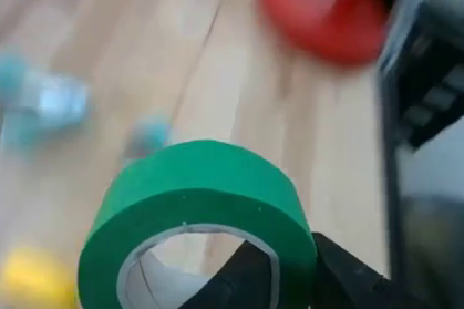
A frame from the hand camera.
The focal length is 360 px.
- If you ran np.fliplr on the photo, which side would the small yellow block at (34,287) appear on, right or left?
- right
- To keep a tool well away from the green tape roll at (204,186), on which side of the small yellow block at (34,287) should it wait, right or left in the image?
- left
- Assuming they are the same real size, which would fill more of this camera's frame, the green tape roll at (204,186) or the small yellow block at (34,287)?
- the green tape roll
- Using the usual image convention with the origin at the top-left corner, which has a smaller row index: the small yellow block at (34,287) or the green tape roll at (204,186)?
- the green tape roll
